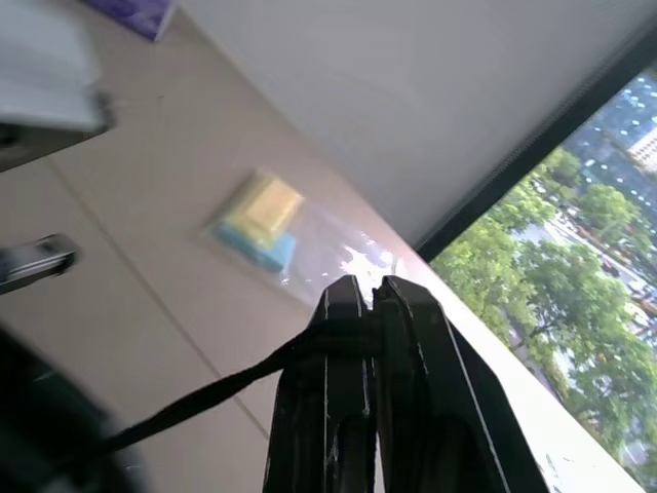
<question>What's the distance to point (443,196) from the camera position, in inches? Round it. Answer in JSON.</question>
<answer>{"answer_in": 35}</answer>
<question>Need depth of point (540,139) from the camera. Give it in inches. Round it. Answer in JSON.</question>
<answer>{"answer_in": 36}</answer>
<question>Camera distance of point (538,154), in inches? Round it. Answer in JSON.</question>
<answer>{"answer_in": 36}</answer>
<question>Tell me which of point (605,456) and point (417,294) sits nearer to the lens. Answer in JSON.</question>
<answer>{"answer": "point (417,294)"}</answer>
